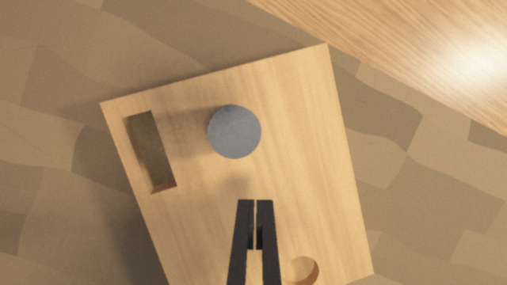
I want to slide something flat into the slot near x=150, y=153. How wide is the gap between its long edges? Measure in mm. 17
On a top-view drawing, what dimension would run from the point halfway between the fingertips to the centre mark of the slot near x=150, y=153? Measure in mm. 57
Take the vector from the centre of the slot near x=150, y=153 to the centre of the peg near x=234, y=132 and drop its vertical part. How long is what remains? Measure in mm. 50
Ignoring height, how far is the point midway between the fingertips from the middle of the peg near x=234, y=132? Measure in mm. 33
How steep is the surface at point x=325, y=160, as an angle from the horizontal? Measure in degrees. 0
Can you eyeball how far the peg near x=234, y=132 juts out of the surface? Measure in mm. 27
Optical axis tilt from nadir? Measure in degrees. 13
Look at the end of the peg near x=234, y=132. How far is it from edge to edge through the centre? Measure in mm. 28
